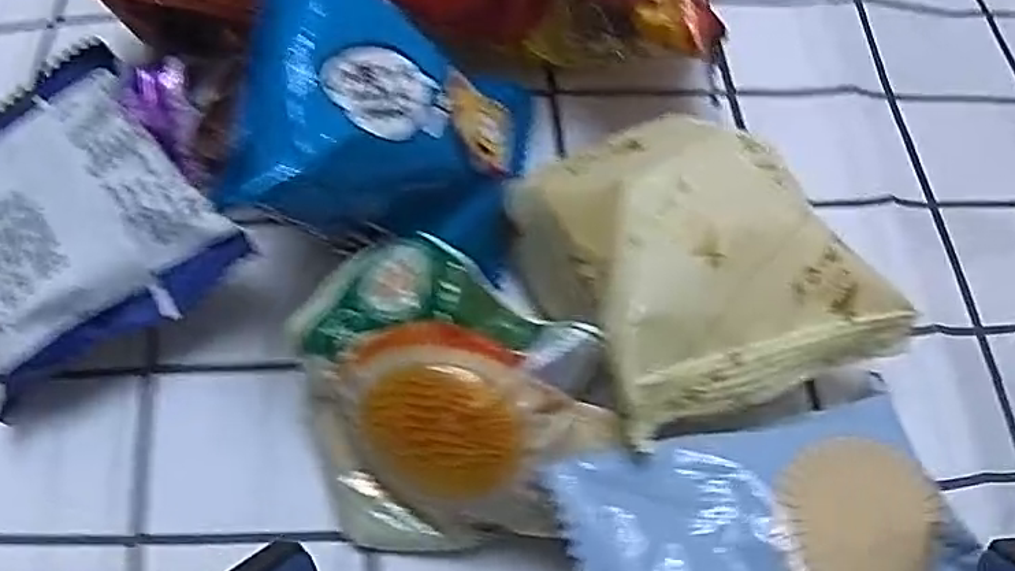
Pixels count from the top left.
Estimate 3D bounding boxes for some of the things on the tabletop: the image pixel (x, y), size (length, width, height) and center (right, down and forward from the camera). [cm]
1. clear green candy packet: [385, 288], [5.0, 4.8, 4.0], [-1.8, 2.2, 19.1] cm

